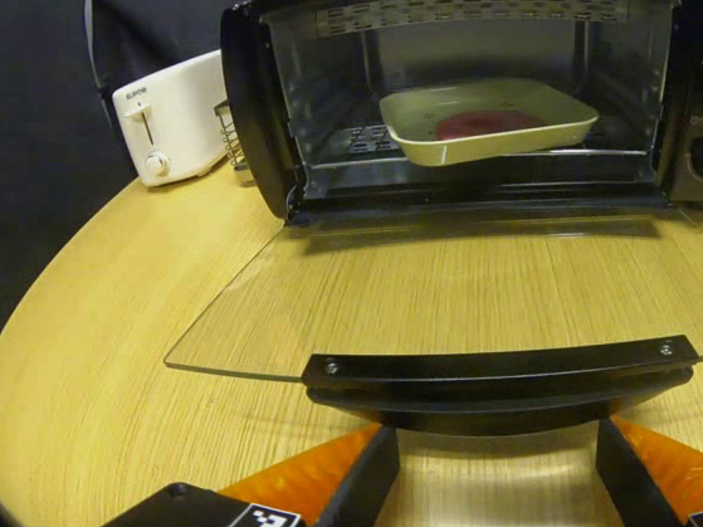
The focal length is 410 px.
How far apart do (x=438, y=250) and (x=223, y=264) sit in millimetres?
159

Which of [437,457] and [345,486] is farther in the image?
[437,457]

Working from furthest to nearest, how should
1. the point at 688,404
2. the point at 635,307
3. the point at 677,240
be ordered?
the point at 677,240, the point at 635,307, the point at 688,404

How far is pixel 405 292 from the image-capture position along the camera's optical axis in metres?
0.221

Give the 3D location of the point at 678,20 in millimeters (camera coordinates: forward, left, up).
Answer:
(122, -153, 155)

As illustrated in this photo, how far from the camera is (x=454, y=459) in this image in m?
0.138

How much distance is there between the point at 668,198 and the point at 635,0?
0.482ft

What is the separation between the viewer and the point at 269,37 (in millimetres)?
204

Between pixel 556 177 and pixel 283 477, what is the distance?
8.97 inches

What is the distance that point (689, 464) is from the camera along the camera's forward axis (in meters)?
0.070

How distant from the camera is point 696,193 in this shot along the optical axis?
0.181 metres

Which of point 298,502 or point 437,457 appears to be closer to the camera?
point 298,502

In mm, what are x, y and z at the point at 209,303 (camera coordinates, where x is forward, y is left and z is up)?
(260, 99, -29)

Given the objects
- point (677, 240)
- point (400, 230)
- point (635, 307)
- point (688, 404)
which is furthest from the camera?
point (400, 230)

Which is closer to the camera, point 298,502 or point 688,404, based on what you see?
point 298,502

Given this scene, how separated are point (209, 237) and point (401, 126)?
18.7 centimetres

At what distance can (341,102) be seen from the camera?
1.057 feet

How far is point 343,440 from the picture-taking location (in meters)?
0.132

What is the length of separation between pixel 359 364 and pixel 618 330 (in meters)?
0.127

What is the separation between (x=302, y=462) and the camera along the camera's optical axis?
4.57 inches

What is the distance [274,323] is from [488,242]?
14.0 cm

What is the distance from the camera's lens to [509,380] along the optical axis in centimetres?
10.2

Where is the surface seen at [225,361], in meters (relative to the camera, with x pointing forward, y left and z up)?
(0.216, 0.075, -0.060)
